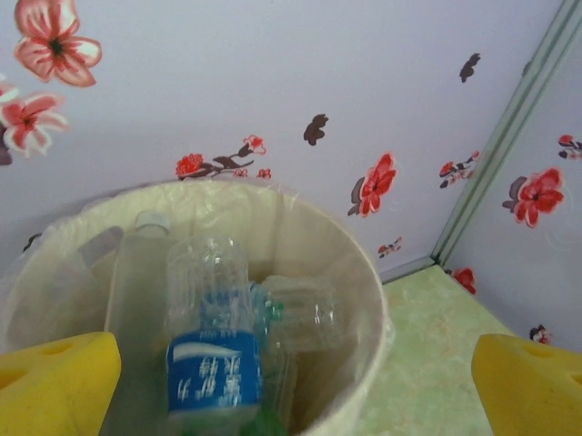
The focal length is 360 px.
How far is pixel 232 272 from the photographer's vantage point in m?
0.269

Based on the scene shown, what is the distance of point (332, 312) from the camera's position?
299 millimetres

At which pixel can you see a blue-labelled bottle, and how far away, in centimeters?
(214, 373), 21.6 centimeters

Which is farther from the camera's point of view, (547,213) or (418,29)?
(547,213)

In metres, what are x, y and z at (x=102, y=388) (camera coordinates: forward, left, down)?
(0.086, 0.046, 0.041)

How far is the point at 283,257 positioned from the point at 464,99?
404 millimetres

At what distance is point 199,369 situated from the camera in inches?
8.57

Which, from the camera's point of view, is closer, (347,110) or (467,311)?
(347,110)

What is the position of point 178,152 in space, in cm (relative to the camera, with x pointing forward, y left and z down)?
(37.8, 11.9, -7.0)

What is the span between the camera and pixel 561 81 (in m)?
0.584

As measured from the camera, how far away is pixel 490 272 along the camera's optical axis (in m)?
0.756

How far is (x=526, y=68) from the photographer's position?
597 millimetres

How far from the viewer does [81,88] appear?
301 millimetres

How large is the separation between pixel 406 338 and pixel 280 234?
366 mm

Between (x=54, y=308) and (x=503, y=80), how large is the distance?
0.688m

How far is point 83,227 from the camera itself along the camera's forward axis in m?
0.296

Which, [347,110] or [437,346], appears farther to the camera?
[437,346]

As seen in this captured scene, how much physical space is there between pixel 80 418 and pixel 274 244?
319mm
